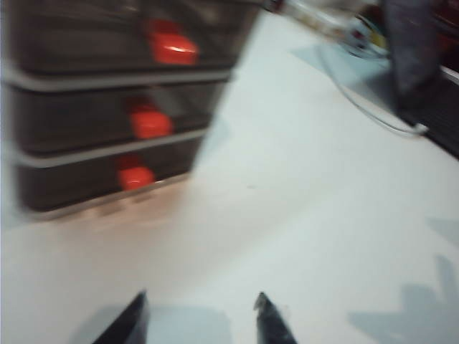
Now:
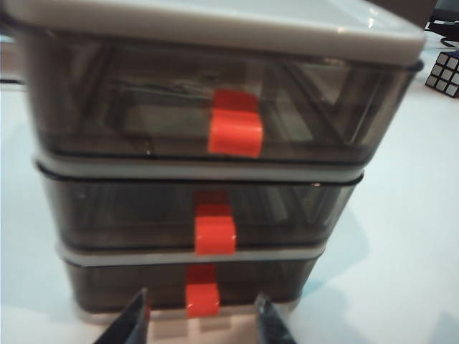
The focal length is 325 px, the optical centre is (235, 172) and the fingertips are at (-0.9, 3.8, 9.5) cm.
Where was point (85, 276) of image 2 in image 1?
[42, 178]
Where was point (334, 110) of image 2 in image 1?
[212, 30]
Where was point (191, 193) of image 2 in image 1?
[120, 98]
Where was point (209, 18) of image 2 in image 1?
out of view
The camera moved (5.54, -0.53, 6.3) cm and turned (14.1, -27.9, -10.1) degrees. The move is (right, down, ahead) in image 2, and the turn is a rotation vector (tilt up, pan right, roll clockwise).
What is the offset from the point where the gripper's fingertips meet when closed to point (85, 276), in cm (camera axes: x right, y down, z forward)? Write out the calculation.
Match in image 1: (42, 178)
Lens distortion: small
Without the rotation = (42, 178) rotated by (-14.1, 27.9, 10.1) degrees = (212, 237)
Shift in x = 212 - 85 = 127 px
Pixels from centre = 212 - 235 = -23 px
Depth = (focal length * move right - pixels from centre * move ahead) / shift = (325 * 5.54 - (-23) * 6.3) / 127 = (1800.5 - (-144.9)) / 127 = 1945.4 / 127 = 15.3 cm
Right of the camera = (x - centre x) * depth / focal length = (85 - 235) * 15.3 / 325 = -7.1 cm
Down from the camera = (y - centre y) * depth / focal length = (276 - 172) * 15.3 / 325 = 4.9 cm
From the fingertips = (right, down, depth) - fingertips = (-7.1, 4.9, 15.3) - (-0.9, 3.8, 9.5) = (-6.2, 1.1, 5.8) cm
Would closing now pinch that exact spot? no
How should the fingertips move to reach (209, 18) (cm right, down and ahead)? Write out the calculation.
Match in image 1: out of view, so can't triangulate
Estimated depth ≈ 9.4 cm
Right of the camera = (x - centre x) * depth / focal length = (209 - 235) * 9.4 / 325 = -0.8 cm
Down from the camera = (y - centre y) * depth / focal length = (18 - 172) * 9.4 / 325 = -4.5 cm
From the fingertips = (right, down, depth) - fingertips = (-0.8, -4.5, 9.4) - (-0.9, 3.8, 9.5) = (0.1, -8.3, -0.1) cm
Would closing now pinch that exact spot? no
